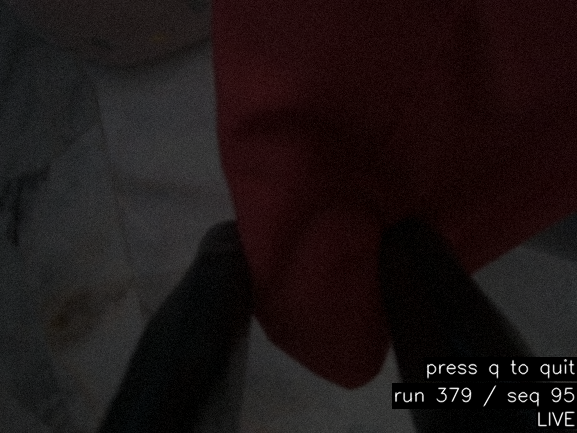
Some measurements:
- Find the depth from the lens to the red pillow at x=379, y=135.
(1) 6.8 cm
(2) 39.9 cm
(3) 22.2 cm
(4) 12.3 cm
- 1
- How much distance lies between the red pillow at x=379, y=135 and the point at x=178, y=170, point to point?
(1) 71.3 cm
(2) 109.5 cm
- 1
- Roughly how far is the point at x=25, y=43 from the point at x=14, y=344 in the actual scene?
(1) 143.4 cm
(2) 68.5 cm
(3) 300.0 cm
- 2
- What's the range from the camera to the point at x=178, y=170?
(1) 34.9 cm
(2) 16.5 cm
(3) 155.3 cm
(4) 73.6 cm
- 4
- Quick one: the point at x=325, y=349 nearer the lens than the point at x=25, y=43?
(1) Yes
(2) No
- 1
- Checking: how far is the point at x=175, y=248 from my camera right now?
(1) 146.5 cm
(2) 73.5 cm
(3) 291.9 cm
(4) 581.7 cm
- 2
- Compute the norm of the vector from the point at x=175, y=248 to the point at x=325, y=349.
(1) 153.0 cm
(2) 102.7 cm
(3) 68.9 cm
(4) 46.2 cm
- 3
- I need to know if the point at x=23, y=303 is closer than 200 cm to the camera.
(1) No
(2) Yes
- 2
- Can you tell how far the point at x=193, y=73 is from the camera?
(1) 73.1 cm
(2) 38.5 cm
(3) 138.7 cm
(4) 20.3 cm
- 1
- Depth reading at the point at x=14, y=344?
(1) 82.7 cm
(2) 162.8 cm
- 1
